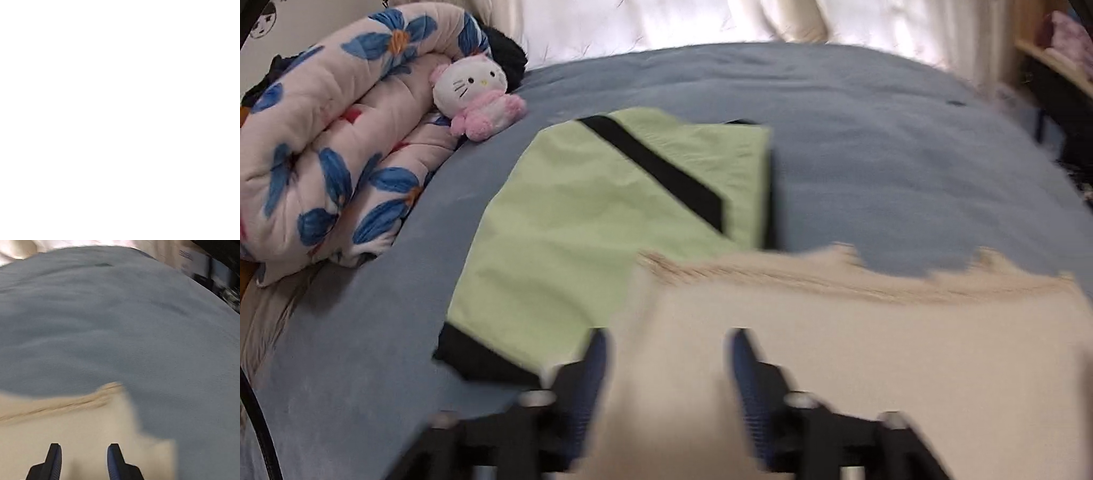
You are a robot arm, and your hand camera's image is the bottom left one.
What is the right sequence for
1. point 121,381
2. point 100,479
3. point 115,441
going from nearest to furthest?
point 100,479 → point 115,441 → point 121,381

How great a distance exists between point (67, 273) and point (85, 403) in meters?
0.473

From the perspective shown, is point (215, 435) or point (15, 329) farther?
point (15, 329)

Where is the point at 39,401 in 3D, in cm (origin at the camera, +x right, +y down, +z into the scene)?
(-9.3, 4.7, 20.6)

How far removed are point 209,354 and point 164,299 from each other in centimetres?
17.7

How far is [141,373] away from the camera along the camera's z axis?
0.840 ft

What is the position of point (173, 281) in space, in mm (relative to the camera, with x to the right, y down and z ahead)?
(153, -219, 497)

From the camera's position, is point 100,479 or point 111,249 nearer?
point 100,479

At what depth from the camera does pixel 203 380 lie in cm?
25.2

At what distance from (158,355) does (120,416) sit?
11.9 centimetres

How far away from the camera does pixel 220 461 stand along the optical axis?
170 mm

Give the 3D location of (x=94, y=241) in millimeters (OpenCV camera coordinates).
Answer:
(-104, -673, 937)

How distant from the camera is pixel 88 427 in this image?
0.188 m

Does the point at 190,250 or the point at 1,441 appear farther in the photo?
the point at 190,250

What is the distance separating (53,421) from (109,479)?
87 mm

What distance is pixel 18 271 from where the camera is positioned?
615 millimetres

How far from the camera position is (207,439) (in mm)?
189

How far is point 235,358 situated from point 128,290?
0.897ft

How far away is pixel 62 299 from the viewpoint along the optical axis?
40.4 cm

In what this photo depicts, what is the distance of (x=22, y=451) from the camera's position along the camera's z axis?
162 millimetres

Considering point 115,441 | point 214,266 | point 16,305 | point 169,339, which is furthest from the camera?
point 214,266

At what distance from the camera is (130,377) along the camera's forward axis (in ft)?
0.815

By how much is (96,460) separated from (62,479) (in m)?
0.036
